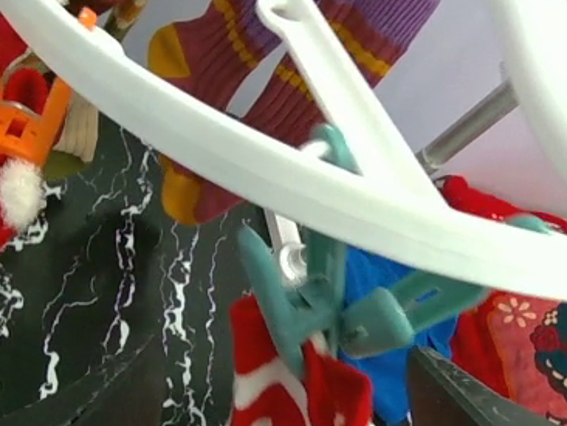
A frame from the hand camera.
The extra depth of the spot at (22, 278) over the spot at (488, 417) is 45.3cm.
The distance between the camera and the spot at (510, 39) comes out to 20.6cm.
In this image, the depth of the spot at (44, 346) is roughly 52.6cm.
In camera coordinates, the spot at (343, 129) has a depth of 16.7cm.
